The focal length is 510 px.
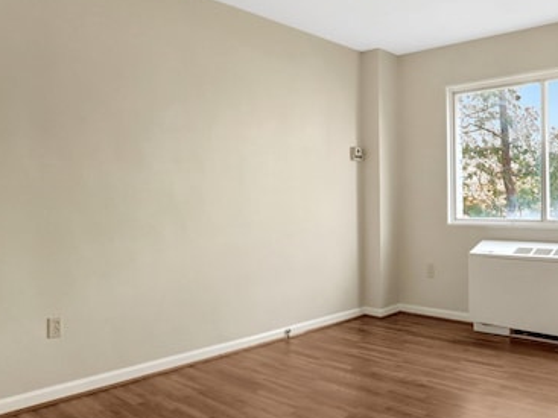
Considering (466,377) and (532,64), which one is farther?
(532,64)

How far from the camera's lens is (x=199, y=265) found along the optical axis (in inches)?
153

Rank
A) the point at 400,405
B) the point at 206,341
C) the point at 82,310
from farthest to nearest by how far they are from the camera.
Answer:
the point at 206,341, the point at 82,310, the point at 400,405

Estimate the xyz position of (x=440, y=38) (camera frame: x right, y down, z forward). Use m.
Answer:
(1.50, -1.58, 4.64)

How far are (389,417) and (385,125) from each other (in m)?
3.21

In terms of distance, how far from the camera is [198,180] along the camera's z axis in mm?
3880

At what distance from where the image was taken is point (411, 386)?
308 centimetres

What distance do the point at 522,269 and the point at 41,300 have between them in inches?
136

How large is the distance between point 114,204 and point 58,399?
1.21 m

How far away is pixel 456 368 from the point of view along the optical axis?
337cm

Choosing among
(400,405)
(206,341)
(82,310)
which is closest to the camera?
(400,405)

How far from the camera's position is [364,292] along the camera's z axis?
5.17 meters

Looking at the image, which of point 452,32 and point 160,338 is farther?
point 452,32

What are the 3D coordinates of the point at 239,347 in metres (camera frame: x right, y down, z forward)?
(-0.30, 1.10, 4.08)

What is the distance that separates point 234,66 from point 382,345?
2.51 m

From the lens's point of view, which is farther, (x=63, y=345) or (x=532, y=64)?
(x=532, y=64)

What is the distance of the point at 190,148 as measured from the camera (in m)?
3.84

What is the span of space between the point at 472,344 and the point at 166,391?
2.37 metres

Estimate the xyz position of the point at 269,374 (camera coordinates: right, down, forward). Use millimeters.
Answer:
(-52, 1127, 3455)

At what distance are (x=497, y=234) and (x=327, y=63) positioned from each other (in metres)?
2.27

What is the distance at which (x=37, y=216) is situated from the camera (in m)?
3.13

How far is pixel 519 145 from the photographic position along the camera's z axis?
14.7 ft

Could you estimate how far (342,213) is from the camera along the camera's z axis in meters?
4.99
